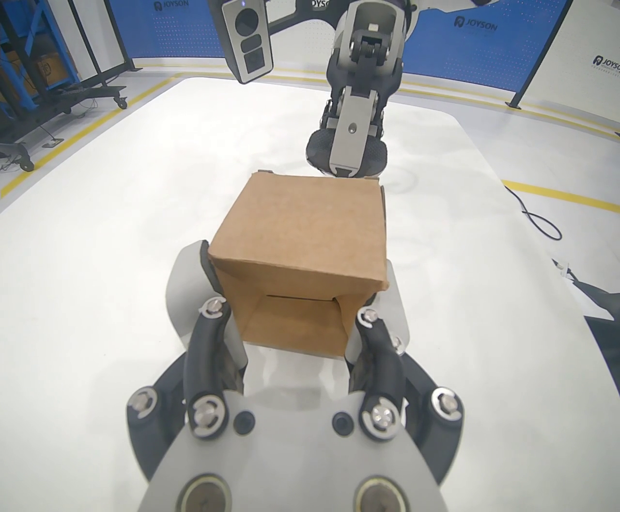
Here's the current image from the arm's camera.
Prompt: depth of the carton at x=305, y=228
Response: roughly 110 mm

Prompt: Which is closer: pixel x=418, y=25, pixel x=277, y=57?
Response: pixel x=418, y=25

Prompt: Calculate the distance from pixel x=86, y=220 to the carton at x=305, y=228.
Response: roughly 242 mm

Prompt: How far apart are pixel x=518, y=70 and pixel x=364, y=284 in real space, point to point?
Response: roughly 3588 mm

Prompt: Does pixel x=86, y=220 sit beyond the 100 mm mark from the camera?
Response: yep

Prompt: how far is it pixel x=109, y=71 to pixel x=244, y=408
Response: roughly 3744 mm

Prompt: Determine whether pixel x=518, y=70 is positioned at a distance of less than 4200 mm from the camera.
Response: yep

